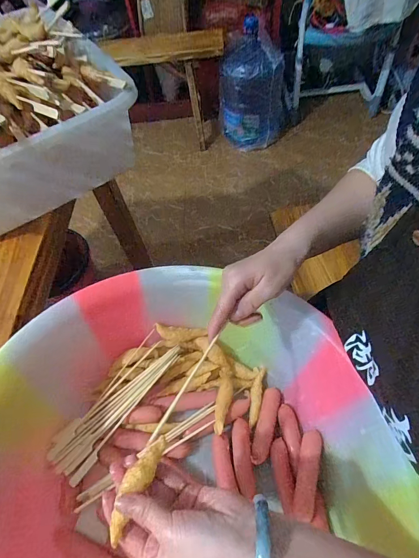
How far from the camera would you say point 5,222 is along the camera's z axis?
1.427ft

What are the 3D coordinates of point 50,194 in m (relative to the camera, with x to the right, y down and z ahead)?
(-0.214, -0.113, 0.444)

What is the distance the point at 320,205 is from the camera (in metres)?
0.41

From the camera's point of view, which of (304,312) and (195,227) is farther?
(195,227)

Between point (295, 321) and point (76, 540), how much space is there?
14.28 inches

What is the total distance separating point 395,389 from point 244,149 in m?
1.36

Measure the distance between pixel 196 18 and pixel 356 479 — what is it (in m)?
1.76

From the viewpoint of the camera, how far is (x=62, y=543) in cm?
37.0

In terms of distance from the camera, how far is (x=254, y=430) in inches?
17.81

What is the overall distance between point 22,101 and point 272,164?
116.9 centimetres

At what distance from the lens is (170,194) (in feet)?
4.67

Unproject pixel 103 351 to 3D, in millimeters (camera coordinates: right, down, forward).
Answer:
(-146, 100, 453)

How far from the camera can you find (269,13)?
1.25 m

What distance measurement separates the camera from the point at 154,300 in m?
0.44

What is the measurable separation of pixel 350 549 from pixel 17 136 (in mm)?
510

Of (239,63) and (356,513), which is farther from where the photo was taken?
(239,63)

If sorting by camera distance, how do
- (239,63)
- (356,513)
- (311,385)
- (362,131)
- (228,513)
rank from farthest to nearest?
(362,131) → (239,63) → (311,385) → (356,513) → (228,513)

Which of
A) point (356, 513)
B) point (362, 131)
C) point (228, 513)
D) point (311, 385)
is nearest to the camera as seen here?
point (228, 513)

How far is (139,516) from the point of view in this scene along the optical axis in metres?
0.26

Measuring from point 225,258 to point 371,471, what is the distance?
998 millimetres

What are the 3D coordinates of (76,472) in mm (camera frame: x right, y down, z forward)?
(-163, 238, 405)

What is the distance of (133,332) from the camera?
462 mm

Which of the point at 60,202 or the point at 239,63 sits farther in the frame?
the point at 239,63
